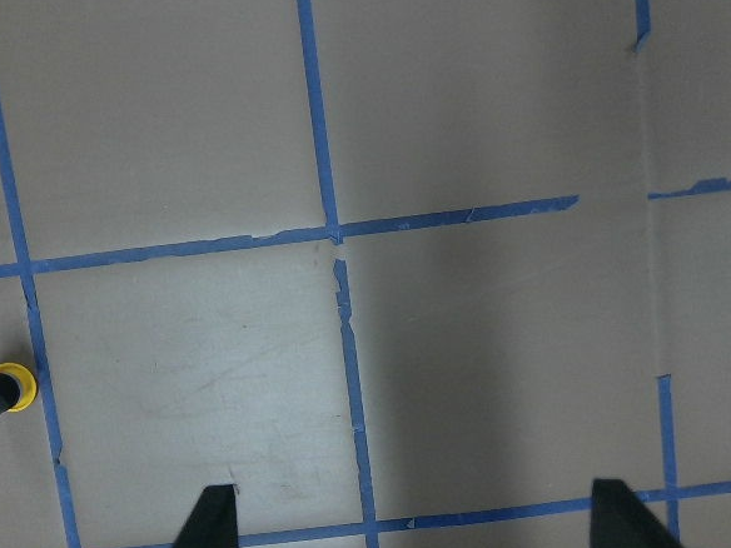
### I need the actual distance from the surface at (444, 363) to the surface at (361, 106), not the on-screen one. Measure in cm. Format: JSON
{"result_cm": 20.2}

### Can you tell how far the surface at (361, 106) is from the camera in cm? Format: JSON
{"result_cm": 42.9}

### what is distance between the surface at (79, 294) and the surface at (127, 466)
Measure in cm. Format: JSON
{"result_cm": 14.0}

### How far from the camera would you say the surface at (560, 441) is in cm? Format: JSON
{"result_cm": 45.5}

